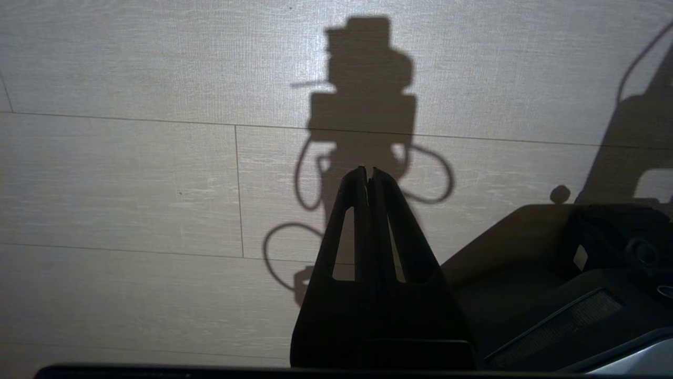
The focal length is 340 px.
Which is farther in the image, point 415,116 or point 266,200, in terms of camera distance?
point 266,200

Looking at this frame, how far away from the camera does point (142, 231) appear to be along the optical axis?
0.495 metres

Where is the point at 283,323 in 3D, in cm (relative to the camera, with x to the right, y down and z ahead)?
(-8.5, 20.9, 55.0)

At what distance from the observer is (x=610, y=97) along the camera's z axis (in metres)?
0.407

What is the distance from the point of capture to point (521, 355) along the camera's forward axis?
0.296 meters

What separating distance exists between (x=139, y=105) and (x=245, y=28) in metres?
0.168

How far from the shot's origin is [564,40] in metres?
0.386

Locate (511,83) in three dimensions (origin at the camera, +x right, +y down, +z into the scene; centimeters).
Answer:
(21.2, -13.4, 40.5)

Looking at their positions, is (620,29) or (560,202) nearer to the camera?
(620,29)

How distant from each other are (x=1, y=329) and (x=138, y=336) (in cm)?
24.0

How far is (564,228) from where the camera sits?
1.553 ft

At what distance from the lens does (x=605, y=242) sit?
14.45 inches

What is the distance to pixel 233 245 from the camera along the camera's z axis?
0.498 m

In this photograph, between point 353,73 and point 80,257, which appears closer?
point 353,73

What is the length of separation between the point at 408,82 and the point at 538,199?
0.241 metres

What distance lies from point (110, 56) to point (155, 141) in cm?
11.0

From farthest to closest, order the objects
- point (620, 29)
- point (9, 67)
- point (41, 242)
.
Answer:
point (41, 242)
point (9, 67)
point (620, 29)

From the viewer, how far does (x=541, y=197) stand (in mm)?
458

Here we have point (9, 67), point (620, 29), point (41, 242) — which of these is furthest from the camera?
point (41, 242)

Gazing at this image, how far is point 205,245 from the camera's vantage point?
0.499 meters

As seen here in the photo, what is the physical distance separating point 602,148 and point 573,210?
0.290 ft

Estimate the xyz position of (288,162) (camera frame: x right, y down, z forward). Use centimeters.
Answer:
(-6.3, -4.3, 44.8)

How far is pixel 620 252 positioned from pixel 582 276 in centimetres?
5.5
